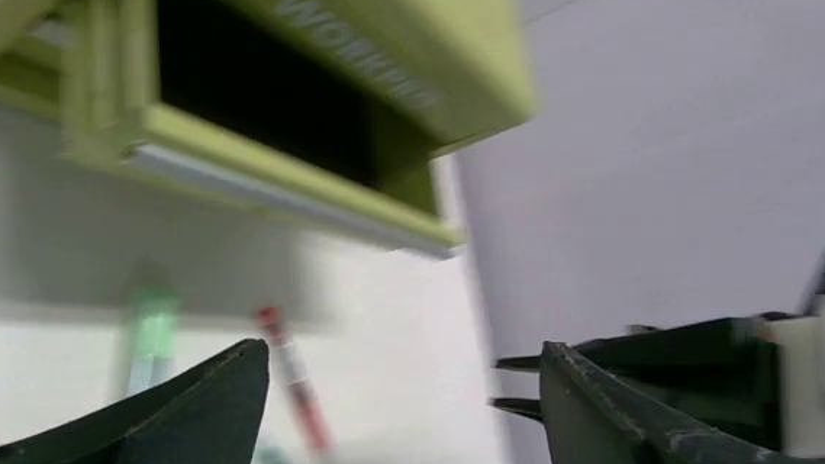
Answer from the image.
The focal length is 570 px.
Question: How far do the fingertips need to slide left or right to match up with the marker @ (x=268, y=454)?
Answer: 0.098 m to the left

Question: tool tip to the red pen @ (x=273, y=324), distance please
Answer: 0.283 m

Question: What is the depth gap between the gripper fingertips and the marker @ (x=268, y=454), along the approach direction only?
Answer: 0.075 m

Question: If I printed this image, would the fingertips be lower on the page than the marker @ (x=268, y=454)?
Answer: no

